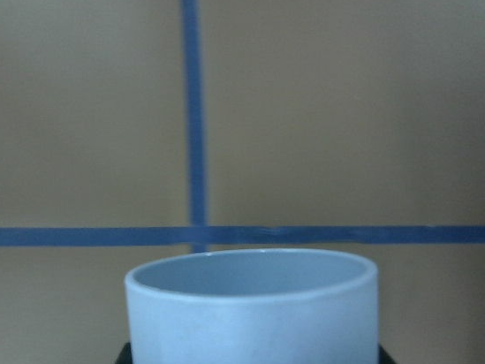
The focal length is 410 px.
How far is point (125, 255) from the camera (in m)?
0.216
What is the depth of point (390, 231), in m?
0.224
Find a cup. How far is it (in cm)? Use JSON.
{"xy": [245, 334], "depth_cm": 10.5}
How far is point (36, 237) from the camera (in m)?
0.215
